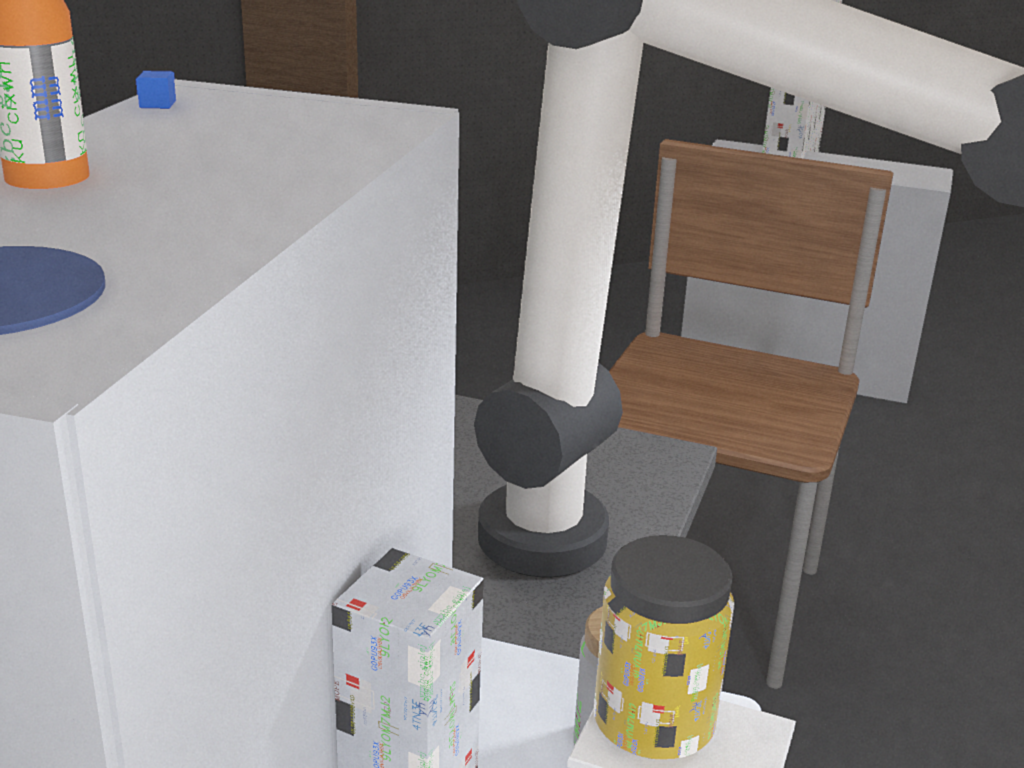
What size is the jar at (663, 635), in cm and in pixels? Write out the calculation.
Physical size ≈ 12.7 cm
Edges: (649, 757), (676, 536)
Size in pixels = √((676 − 649)² + (757 − 536)²) = 223 px
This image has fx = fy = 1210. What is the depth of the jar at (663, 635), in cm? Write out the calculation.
Distance = focal length × physical size / size in pixels = 1210 × 12.7 / 223 = 68.9 cm
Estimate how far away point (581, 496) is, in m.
1.15
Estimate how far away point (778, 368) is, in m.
2.29
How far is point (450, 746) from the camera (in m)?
0.81
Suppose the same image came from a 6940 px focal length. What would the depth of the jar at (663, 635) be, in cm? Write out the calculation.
Distance = focal length × physical size / size in pixels = 6940 × 12.7 / 223 = 395.2 cm
